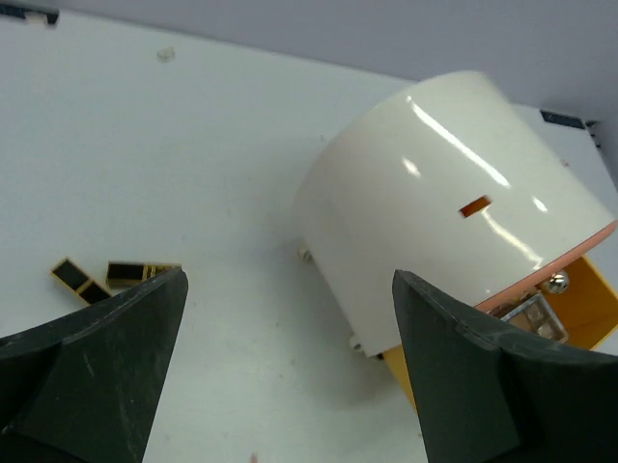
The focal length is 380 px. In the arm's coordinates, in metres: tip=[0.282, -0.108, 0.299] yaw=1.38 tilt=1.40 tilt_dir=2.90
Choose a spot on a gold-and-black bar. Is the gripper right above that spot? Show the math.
Gold-and-black bar: pixel (68, 272)
Where the gripper would land: (216, 378)
Offset right in the image: about -0.159 m
Offset up in the image: about 0.089 m
Image right, in the arm's axes = (cos(yaw), sin(yaw)) = (cos(1.38), sin(1.38)) = (0.190, 0.982)
Image up, in the arm's axes = (-sin(yaw), cos(yaw)) = (-0.982, 0.190)
Move = offset right * image right + offset up * image up = -0.159 * (0.190, 0.982) + 0.089 * (-0.982, 0.190) = (-0.118, -0.139) m
New position = tip + move = (0.282, -0.108) + (-0.118, -0.139) = (0.164, -0.247) m
Length of the move = sqrt((-0.118)^2 + (-0.139)^2) = 0.182 m
Lined up (within 0.02 m)? 0.182 >= 0.02, so no
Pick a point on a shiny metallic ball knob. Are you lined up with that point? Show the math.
Shiny metallic ball knob: pixel (556, 284)
Where the gripper would land: (216, 378)
Offset right in the image: about 0.225 m
Offset up in the image: about 0.048 m
Image right, in the arm's axes = (cos(yaw), sin(yaw)) = (cos(1.38), sin(1.38)) = (0.190, 0.982)
Image up, in the arm's axes = (-sin(yaw), cos(yaw)) = (-0.982, 0.190)
Move = offset right * image right + offset up * image up = 0.225 * (0.190, 0.982) + 0.048 * (-0.982, 0.190) = (-0.004, 0.230) m
New position = tip + move = (0.282, -0.108) + (-0.004, 0.230) = (0.278, 0.122) m
Length of the move = sqrt((-0.004)^2 + 0.230^2) = 0.230 m
Lined up (within 0.02 m)? 0.230 >= 0.02, so no
